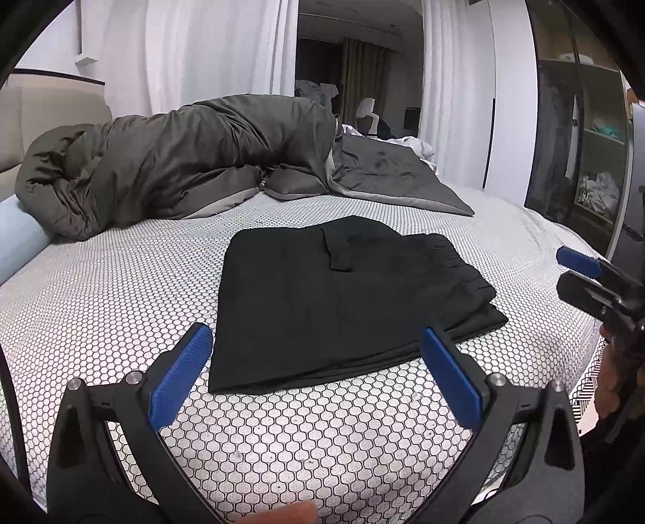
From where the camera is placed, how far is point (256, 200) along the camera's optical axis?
2.660ft

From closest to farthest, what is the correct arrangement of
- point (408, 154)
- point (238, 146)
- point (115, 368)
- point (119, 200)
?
point (115, 368)
point (119, 200)
point (238, 146)
point (408, 154)

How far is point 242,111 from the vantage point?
78.8cm

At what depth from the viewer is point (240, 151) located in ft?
2.63

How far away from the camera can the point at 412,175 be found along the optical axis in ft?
3.40

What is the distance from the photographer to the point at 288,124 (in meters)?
0.83

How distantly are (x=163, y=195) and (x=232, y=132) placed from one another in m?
0.34

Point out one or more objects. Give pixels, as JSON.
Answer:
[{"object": "white honeycomb-pattern cover", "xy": [101, 306]}, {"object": "glass-front wardrobe", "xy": [580, 141]}]

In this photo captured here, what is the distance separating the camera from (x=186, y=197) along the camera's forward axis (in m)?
0.68

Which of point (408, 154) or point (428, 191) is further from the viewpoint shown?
point (408, 154)

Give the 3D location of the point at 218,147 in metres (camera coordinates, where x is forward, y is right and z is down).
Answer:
(0.740, -0.327, -0.383)

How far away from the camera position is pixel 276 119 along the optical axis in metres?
0.82

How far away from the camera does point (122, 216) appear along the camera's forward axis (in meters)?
0.59

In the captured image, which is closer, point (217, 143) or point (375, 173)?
point (217, 143)

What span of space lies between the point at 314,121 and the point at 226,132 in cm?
32.9

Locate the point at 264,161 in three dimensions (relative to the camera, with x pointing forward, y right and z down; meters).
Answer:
(0.868, -0.189, -0.367)

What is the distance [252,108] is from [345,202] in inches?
20.38

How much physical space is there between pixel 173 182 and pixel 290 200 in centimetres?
39.5
